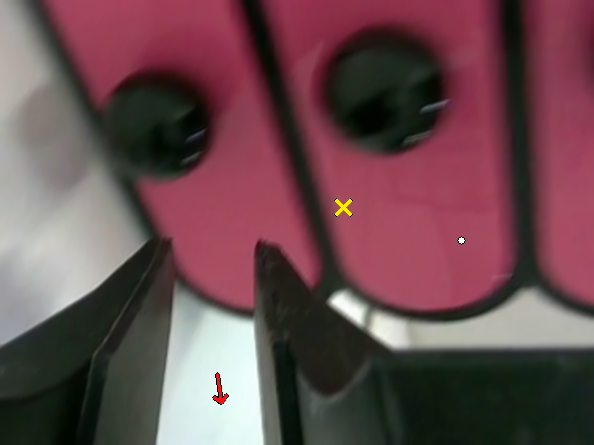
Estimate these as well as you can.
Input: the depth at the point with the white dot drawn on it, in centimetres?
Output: 18.9 cm
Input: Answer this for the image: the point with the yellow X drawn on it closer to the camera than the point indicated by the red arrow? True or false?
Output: true
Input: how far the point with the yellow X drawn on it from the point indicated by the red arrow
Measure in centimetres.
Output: 12.1 cm
